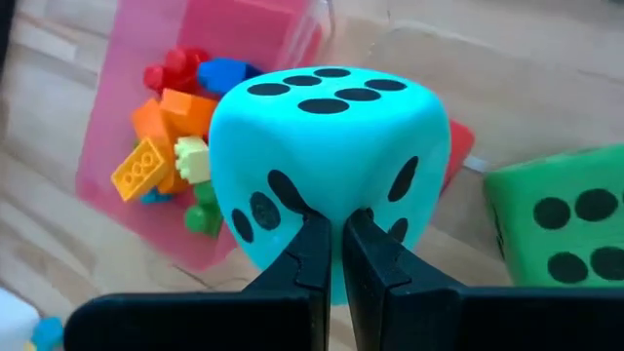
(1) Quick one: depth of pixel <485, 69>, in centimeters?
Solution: About 24.9 cm from the camera.
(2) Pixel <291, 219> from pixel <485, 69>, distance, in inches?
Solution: About 8.7 in, straight-line.
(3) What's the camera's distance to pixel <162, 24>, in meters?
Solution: Its depth is about 0.361 m.
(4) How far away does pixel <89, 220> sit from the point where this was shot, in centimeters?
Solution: Somewhere near 41.8 cm.
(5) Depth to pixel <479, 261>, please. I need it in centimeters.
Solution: It's 25.3 cm away.
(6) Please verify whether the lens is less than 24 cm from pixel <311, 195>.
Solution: yep
